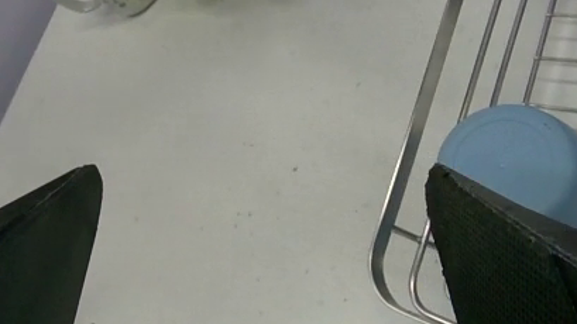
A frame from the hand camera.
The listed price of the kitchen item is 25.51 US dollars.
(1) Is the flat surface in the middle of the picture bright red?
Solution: No, it is whitish.
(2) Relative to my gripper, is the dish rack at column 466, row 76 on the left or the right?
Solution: right
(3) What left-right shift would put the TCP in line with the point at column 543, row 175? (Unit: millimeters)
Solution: right 102
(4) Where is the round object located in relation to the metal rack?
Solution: The round object is resting in the metal wire rack.
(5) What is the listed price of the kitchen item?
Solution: 25.51 US dollars.
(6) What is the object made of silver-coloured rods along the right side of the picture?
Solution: It is a metal wire rack.
